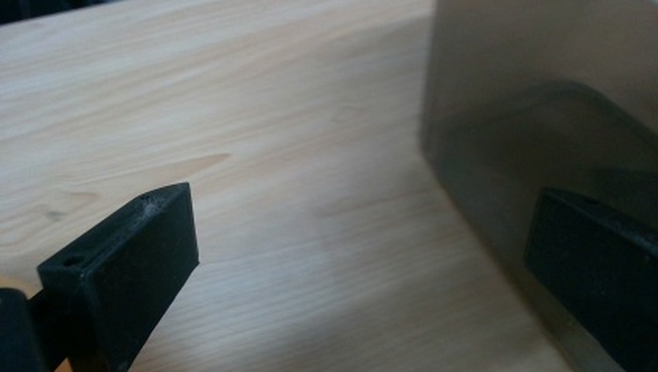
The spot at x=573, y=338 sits 13.1 centimeters from the camera.
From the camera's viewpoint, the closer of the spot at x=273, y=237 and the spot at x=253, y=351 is the spot at x=253, y=351.
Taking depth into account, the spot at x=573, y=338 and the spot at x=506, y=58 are 11.5 centimeters apart.
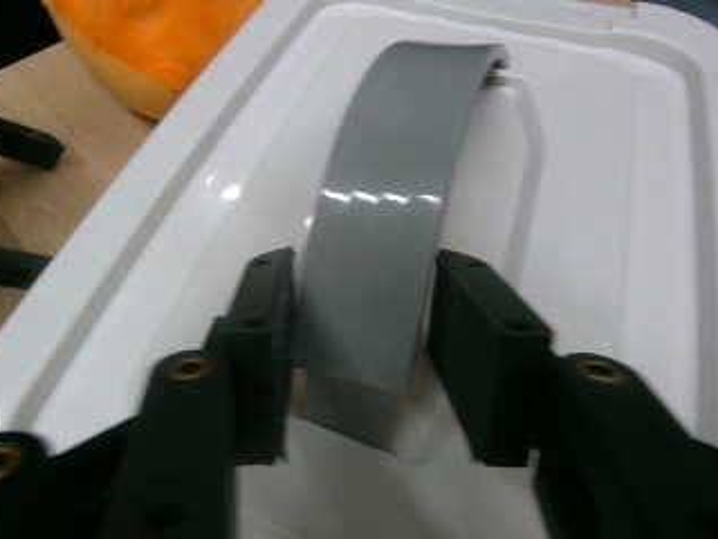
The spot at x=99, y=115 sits 33.7 centimeters from the camera.
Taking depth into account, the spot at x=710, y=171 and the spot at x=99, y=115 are 35.5 centimeters apart.
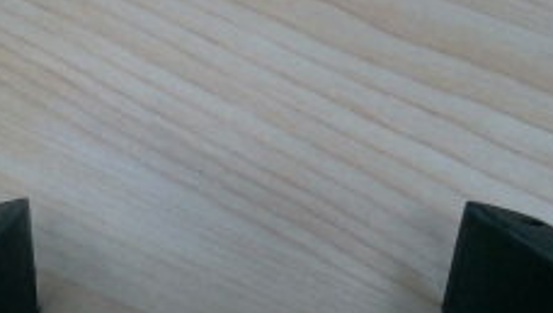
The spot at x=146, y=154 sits 11.5 centimeters from the camera.
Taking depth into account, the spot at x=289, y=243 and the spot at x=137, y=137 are 4.2 centimeters apart.
